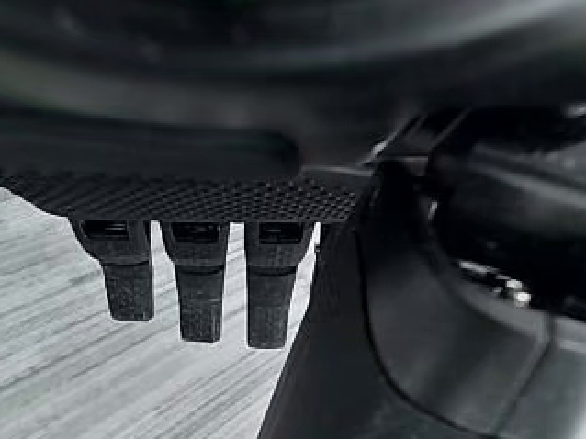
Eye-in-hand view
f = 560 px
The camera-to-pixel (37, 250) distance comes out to 63.5 cm.
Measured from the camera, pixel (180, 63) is 5.1 cm away.
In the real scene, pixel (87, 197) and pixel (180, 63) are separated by 4.8 cm, point to point.
